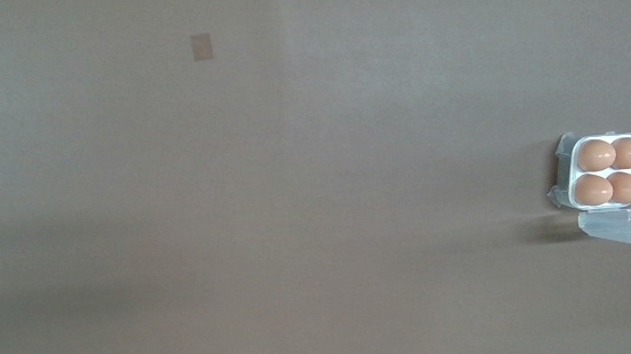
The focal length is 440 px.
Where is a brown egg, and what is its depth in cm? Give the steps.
Location: (597, 154)
Edge pixels: (596, 139), (596, 170)
Size in the image = 170 - 139 = 31 px
Physical size ~ 4.0 cm
Depth = focal length * physical size / size in the image = 440 * 4.0 / 31 = 56.8 cm
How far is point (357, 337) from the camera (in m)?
0.632
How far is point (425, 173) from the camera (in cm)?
59.6
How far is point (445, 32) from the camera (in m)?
0.562
